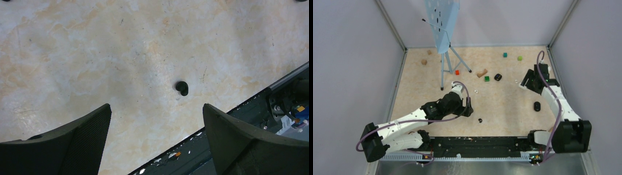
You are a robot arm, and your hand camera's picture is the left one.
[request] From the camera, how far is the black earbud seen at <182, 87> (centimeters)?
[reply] 27.2 cm
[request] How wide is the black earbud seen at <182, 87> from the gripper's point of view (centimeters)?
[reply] 2.4 cm
